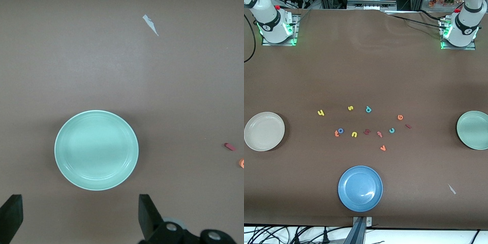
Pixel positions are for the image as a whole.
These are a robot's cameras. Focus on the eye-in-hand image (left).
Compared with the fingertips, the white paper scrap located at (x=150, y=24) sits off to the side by 14cm to the right.
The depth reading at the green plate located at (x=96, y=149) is 48cm.
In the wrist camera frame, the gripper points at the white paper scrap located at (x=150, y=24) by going up.
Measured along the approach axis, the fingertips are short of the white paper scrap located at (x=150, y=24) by 30cm.
